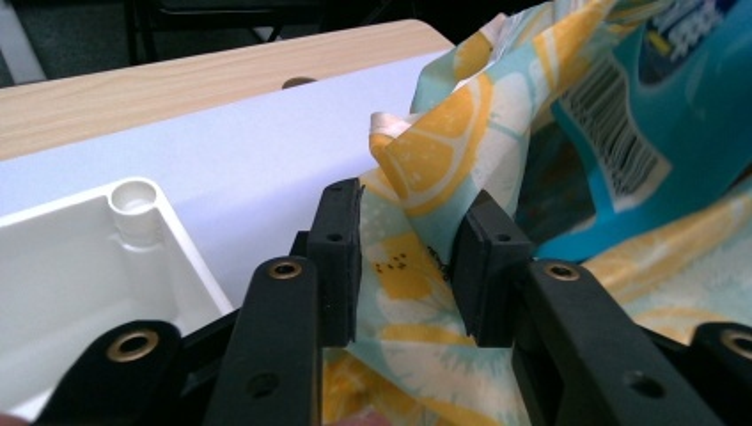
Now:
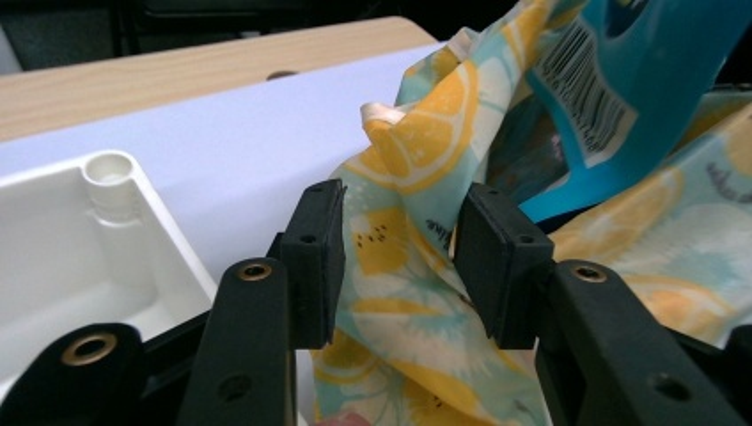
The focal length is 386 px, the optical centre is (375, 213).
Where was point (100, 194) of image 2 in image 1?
[124, 222]
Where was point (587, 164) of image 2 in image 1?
[615, 207]
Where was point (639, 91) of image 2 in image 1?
[672, 143]
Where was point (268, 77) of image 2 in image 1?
[284, 84]
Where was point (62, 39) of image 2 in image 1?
[79, 33]
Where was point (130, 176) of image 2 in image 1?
[154, 205]
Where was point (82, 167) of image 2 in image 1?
[108, 197]
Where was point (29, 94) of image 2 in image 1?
[51, 104]
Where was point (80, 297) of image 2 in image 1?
[103, 314]
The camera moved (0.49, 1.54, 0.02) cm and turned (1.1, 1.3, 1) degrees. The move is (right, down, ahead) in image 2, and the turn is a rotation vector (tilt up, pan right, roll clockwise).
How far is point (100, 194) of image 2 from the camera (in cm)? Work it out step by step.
Same point in image 1: (124, 222)
Lens distortion: small
Without the rotation = (124, 222) rotated by (-1.1, -1.3, -1) degrees = (111, 234)
Disparity in y = 234 − 194 = 40 px
Pixels from centre = 234 − 213 = 21 px
Depth = (focal length × move down − pixels from centre × move ahead) / disparity = (386 × 1.54 − 21 × 0.02) / 40 = (594.44 − 0.42) / 40 = 594.02 / 40 = 14.9 cm
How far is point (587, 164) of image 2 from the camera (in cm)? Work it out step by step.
Same point in image 1: (615, 207)
Lens distortion: small
Without the rotation = (615, 207) rotated by (-1.1, -1.3, -1) degrees = (603, 210)
Disparity in y = 210 − 164 = 46 px
Pixels from centre = 210 − 213 = -3 px
Depth = (focal length × move down − pixels from centre × move ahead) / disparity = (386 × 1.54 − (-3) × 0.02) / 46 = (594.44 − (-0.06)) / 46 = 594.5 / 46 = 12.9 cm
